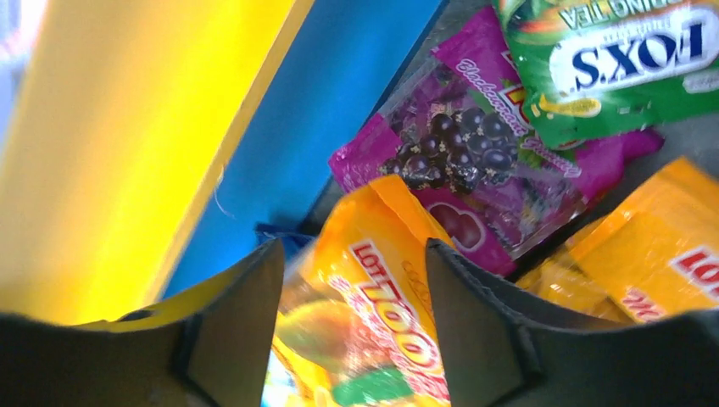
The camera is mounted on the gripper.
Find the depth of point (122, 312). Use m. Looks like 0.236 m.
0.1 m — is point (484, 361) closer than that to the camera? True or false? true
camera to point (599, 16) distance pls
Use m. That's 0.193 m.
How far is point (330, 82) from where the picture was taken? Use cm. Roughly 31.3 cm from the viewpoint.
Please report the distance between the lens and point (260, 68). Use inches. Looks like 7.1 in.
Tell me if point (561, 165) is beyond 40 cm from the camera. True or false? false
